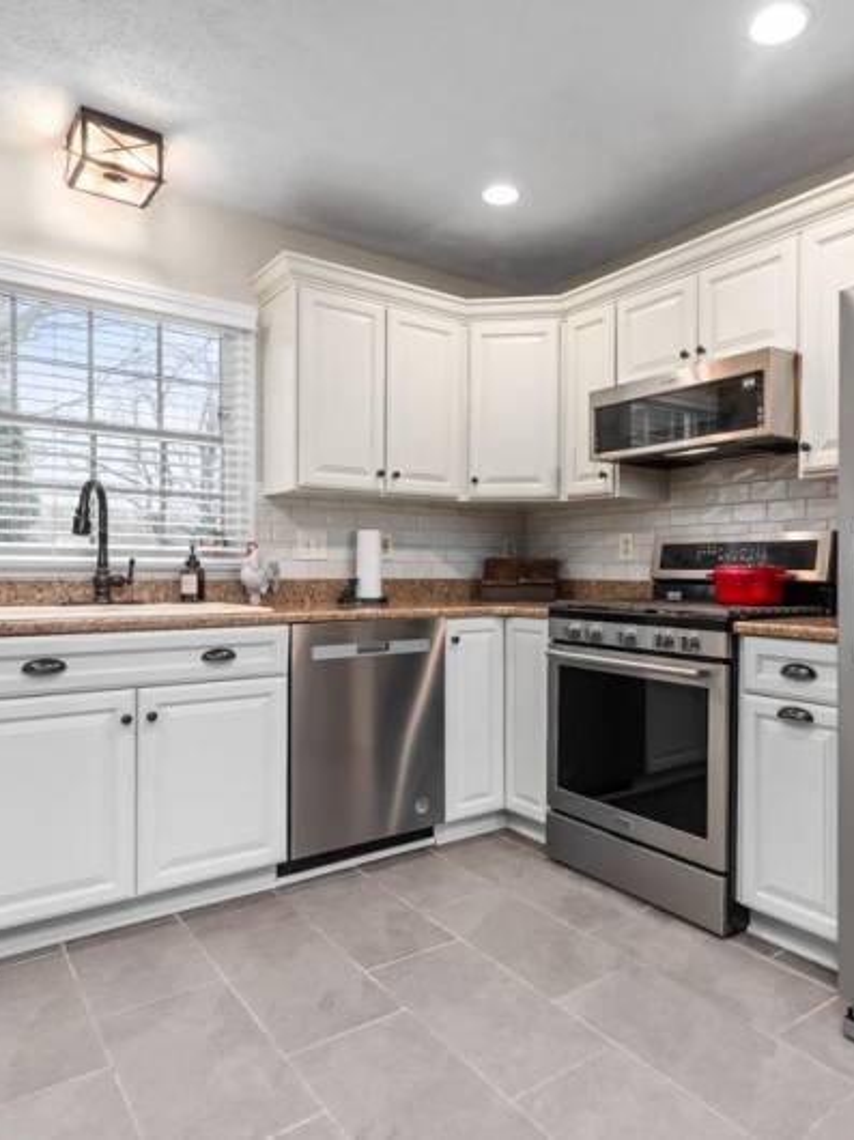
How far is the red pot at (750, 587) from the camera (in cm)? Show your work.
Opposite edges: (712, 582), (785, 587)
True span ≈ 24.8 cm
Span in pixels = √((785 − 712)² + (587 − 582)²) = 73 px
Focal length ≈ 800 px
Depth = focal length × true span / span in pixels = 800 × 24.8 / 73 = 271.8 cm
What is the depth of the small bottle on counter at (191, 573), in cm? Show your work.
Opposite edges: (192, 544), (192, 602)
True span ≈ 22.2 cm
Span in pixels = 602 − 544 = 58 px
Depth = focal length × true span / span in pixels = 800 × 22.2 / 58 = 306.2 cm
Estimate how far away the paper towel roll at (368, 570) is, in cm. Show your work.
Opposite edges: (369, 528), (368, 602)
True span ≈ 30.8 cm
Span in pixels = √((369 − 368)² + (602 − 528)²) = 74 px
Depth = focal length × true span / span in pixels = 800 × 30.8 / 74 = 333.0 cm
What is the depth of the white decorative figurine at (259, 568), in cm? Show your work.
Opposite edges: (257, 540), (249, 603)
True span ≈ 25.3 cm
Span in pixels = √((257 − 249)² + (603 − 540)²) = 64 px
Depth = focal length × true span / span in pixels = 800 × 25.3 / 64 = 316.2 cm
